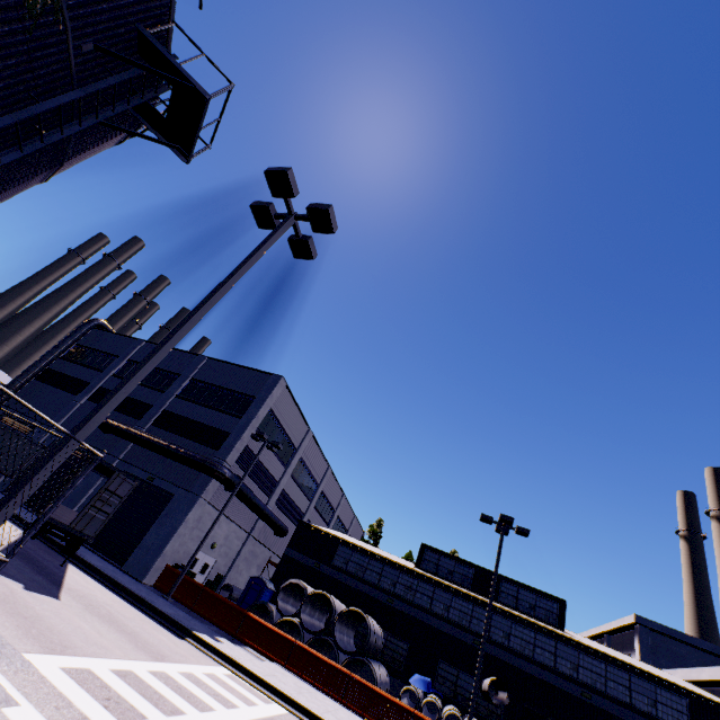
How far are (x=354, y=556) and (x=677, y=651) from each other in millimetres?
36261

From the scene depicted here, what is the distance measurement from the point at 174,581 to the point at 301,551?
34.4 ft

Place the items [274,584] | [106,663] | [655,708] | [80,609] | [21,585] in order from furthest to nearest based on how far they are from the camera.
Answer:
1. [274,584]
2. [655,708]
3. [80,609]
4. [21,585]
5. [106,663]

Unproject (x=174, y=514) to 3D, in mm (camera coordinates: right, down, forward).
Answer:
(-11460, 9504, 22208)

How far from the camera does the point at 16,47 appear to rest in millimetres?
6657

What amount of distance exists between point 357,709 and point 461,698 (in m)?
10.2

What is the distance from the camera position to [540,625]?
23.2 metres

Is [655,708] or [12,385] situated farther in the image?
[12,385]

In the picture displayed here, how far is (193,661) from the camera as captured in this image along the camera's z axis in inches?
462

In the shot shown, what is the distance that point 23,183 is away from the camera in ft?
31.9

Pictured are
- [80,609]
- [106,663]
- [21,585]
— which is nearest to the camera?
[106,663]

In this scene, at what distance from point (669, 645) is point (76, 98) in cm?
5878

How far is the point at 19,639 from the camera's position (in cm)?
723

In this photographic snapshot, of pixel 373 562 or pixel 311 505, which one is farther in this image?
pixel 311 505

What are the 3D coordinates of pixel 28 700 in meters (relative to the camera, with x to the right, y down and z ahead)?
(-5.11, 5.24, 5.57)

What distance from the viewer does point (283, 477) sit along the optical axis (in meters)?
31.4

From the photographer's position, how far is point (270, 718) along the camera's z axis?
34.3ft

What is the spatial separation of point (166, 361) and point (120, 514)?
13.3 meters

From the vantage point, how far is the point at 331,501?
43.2 m

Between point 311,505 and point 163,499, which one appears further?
point 311,505

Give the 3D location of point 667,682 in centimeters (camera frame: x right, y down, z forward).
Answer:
(1755, 1841, 2061)

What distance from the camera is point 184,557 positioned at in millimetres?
22743

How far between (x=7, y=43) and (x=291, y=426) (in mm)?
27380
